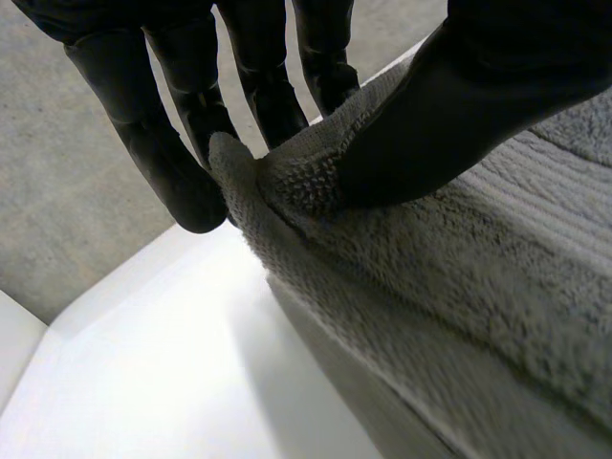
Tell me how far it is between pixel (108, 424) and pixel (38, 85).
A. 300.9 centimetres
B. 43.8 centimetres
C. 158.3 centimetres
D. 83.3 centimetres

B. 43.8 centimetres

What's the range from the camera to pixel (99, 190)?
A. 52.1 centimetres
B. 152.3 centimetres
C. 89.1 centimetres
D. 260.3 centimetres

A. 52.1 centimetres

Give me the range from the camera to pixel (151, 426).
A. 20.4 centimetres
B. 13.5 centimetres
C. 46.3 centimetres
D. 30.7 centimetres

A. 20.4 centimetres

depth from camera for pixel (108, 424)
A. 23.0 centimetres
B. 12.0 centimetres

A. 23.0 centimetres

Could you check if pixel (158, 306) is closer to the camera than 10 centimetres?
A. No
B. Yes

A. No

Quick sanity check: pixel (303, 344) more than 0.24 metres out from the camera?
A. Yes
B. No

B. No

